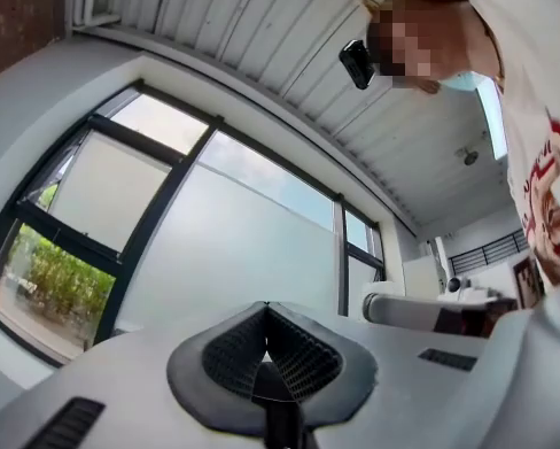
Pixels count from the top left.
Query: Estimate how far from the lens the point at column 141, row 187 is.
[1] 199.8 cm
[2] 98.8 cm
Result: [2]
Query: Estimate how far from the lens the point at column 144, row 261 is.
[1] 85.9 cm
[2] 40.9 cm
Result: [1]
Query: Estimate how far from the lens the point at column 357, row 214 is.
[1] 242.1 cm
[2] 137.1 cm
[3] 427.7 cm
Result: [1]
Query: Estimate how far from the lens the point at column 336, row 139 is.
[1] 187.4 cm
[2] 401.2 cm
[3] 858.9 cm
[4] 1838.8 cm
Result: [1]
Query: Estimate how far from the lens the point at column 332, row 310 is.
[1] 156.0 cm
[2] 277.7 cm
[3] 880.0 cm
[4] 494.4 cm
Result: [1]
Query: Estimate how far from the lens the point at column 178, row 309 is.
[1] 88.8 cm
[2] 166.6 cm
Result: [1]
